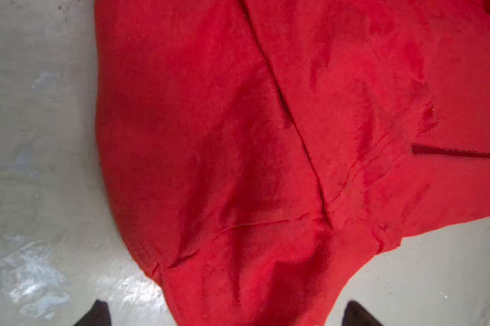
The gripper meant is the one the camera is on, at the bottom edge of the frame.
Operator: Is the red cloth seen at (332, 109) leftwards compared to the claw?
Robot: No.
Operator: Please estimate how far the red cloth lies ahead of the gripper tips along its pointing axis.
Robot: 11.0 cm.
Operator: To aim at the red cloth, must I shift up or down in what my camera sees?
Robot: Up.
